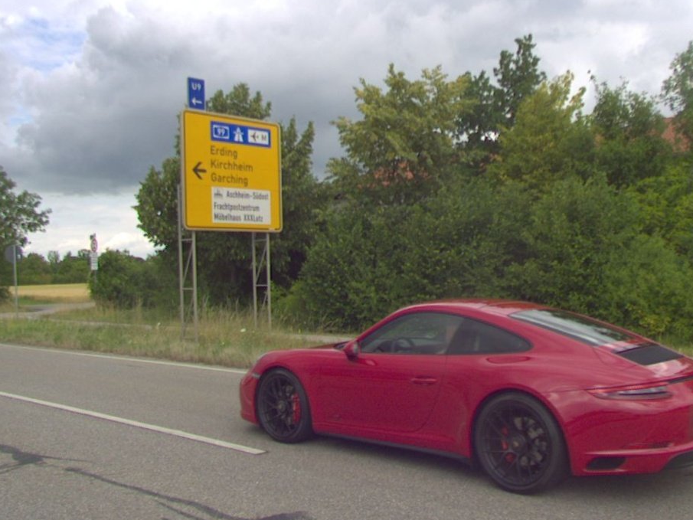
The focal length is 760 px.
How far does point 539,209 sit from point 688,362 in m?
13.4

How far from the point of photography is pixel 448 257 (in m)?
18.7

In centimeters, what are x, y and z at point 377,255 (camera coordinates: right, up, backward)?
(89, 13, -2110)

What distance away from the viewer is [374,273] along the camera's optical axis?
2114 cm

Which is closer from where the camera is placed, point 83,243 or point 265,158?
point 265,158

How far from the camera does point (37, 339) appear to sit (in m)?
18.1

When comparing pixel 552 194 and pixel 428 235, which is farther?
pixel 552 194

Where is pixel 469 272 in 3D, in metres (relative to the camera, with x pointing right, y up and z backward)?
(3.07, -0.29, -19.01)

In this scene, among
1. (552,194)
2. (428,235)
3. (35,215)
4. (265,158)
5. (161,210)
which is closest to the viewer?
(265,158)

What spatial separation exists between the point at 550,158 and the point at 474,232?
454 cm

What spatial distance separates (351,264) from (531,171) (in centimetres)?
600

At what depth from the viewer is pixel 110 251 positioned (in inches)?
1381

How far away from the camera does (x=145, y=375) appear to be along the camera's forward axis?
11.7 meters

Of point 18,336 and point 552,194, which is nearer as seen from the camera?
point 18,336

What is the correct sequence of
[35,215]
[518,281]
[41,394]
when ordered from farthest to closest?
[35,215] > [518,281] > [41,394]

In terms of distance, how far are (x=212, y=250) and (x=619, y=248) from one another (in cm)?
1490

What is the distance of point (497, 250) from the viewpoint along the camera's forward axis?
1917cm

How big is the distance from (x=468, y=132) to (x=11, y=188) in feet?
98.1

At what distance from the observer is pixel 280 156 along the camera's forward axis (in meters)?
17.4

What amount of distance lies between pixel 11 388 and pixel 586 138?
16.0 m

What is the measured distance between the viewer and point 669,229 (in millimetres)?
19902

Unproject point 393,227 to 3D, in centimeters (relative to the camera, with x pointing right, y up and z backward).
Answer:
(134, 89, -2172)

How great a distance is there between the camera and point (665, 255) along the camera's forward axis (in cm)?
1630
